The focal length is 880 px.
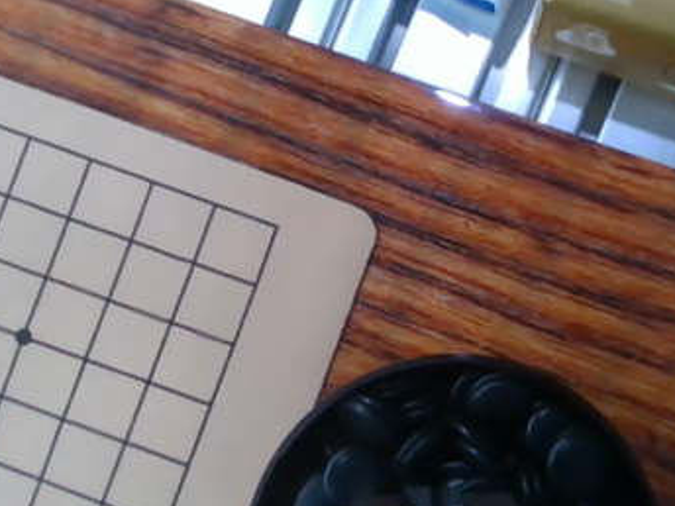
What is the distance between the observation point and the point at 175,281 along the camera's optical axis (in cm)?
32.8

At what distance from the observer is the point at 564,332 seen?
12.11 inches

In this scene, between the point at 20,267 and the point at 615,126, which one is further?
the point at 20,267

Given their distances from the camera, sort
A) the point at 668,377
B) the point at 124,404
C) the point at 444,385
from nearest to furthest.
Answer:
the point at 444,385 < the point at 668,377 < the point at 124,404

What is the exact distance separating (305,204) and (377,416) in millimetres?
89

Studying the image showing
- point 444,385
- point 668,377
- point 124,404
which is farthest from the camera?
point 124,404

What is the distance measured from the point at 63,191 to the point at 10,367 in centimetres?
6.5

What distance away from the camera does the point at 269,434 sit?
32.0 cm

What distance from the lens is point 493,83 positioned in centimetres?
31.9

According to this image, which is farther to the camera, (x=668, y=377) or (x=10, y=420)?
(x=10, y=420)

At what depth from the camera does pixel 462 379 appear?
26.9 centimetres

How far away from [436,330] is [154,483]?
11.3 cm

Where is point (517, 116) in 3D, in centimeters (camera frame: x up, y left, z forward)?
(4.9, -6.4, 31.5)

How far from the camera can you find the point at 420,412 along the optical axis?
0.888 ft

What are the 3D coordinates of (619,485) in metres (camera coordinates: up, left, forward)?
(-0.071, -0.086, 0.262)

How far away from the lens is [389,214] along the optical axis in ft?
1.046

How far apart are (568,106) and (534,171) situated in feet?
0.089

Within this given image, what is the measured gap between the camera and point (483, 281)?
31.3 centimetres

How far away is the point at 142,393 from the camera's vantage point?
327mm

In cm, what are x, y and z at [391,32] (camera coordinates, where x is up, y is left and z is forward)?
(8.1, -2.0, 32.5)

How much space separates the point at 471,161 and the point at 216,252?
9.7cm

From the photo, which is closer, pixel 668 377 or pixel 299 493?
pixel 299 493

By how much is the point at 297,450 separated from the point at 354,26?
0.505 ft
